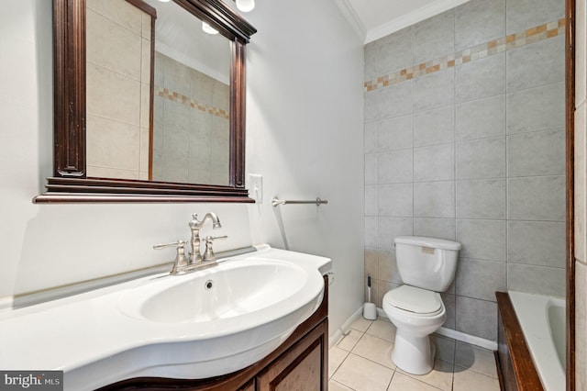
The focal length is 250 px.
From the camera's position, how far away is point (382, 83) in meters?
2.16

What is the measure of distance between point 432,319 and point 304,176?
1095 millimetres

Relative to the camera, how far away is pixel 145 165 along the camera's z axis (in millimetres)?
830

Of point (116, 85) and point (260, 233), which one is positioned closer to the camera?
point (116, 85)

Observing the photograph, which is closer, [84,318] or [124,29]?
[84,318]

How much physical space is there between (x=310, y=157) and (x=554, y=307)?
5.54 ft

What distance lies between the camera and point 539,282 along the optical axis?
1.55m

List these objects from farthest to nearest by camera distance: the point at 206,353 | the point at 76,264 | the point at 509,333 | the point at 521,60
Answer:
the point at 521,60 → the point at 509,333 → the point at 76,264 → the point at 206,353

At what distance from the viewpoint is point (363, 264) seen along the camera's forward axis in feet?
7.30

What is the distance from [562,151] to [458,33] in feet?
3.60

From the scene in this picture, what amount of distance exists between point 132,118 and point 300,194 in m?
0.92

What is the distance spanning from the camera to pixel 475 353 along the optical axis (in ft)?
5.42

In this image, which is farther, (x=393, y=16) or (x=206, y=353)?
(x=393, y=16)

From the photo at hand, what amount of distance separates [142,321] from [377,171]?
2039 mm

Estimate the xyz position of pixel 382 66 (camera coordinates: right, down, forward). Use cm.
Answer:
(78, -114, 217)

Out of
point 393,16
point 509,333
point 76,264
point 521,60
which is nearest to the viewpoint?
point 76,264

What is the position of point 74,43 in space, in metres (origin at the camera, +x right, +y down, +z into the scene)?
(-0.59, -0.41, 0.66)

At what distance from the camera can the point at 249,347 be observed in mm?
489

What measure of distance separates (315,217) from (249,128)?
28.5 inches

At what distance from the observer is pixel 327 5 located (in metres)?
1.74

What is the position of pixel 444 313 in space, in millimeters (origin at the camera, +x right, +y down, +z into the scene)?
(896, 700, 1459)

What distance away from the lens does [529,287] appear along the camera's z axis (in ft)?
5.19

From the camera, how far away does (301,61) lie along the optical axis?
4.93 ft
